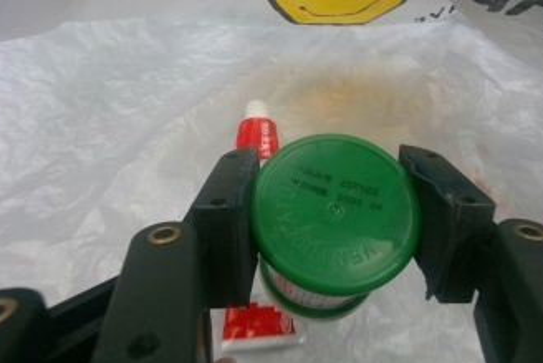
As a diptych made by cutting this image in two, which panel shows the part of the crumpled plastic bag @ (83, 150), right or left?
Left
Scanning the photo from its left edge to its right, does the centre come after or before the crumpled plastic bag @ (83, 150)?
After
